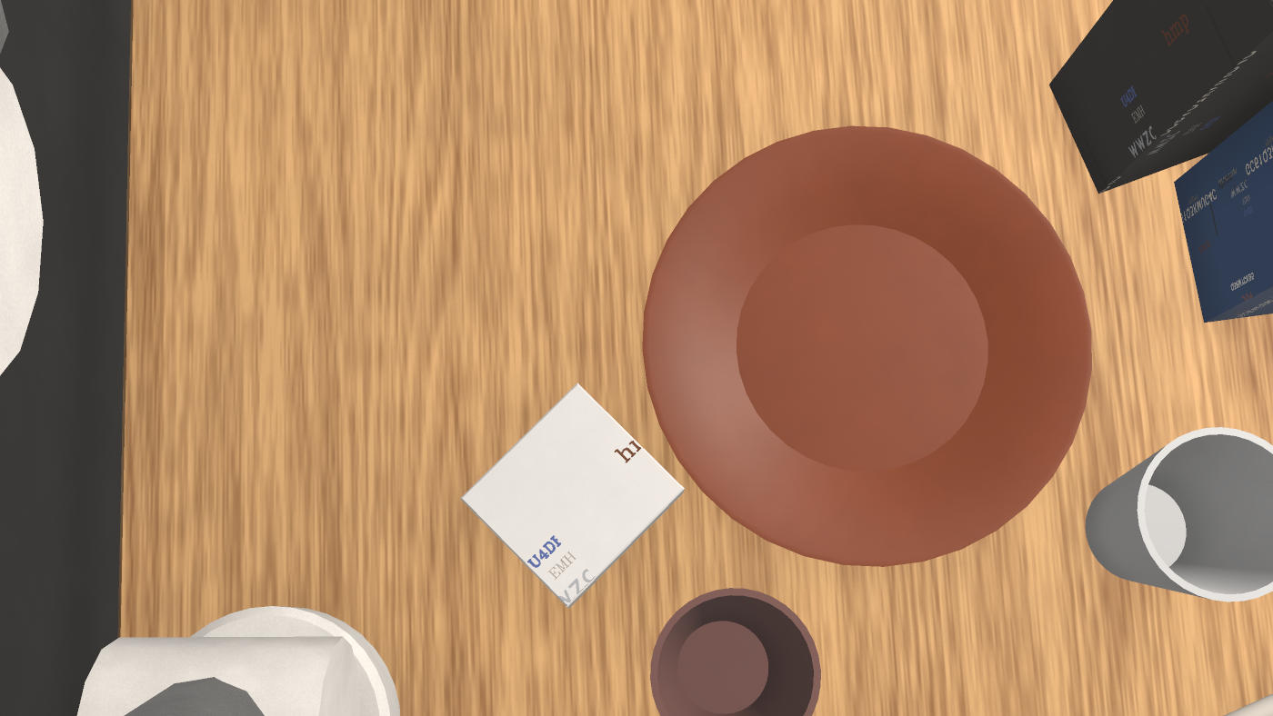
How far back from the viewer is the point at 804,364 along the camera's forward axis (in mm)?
695

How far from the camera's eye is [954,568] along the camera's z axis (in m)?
0.680

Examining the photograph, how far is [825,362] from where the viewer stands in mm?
695

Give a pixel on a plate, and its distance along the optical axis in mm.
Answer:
(867, 346), 696 mm

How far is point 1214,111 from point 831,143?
6.95 inches

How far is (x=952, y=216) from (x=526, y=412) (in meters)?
0.233

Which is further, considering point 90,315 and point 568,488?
point 90,315

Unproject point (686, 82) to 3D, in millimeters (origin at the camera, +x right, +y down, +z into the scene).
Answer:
(25, -142, 726)

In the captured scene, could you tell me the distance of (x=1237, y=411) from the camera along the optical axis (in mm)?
694

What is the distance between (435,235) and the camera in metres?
0.712

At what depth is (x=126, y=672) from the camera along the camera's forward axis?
0.552m

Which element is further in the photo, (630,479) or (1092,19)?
(1092,19)

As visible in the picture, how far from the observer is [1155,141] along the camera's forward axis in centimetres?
63.5

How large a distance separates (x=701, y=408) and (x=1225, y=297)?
255 millimetres

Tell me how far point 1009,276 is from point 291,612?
37.9 cm

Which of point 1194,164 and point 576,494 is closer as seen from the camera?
point 576,494

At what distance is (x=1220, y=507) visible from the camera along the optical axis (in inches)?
25.42

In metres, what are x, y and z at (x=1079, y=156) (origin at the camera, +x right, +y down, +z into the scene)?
(0.225, -0.102, 0.718)
